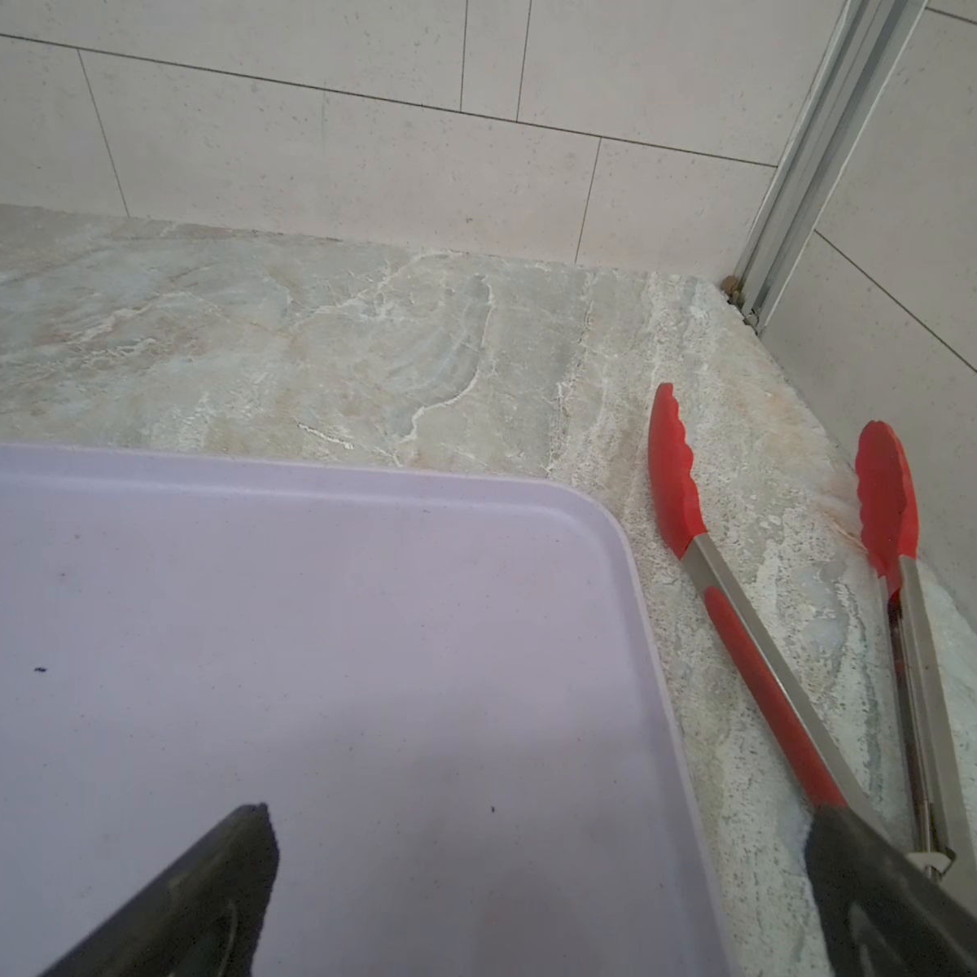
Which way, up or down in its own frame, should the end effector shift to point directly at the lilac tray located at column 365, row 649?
Down
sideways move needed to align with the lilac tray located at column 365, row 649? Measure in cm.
Left 5 cm
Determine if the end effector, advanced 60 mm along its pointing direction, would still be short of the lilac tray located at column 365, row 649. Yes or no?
Yes
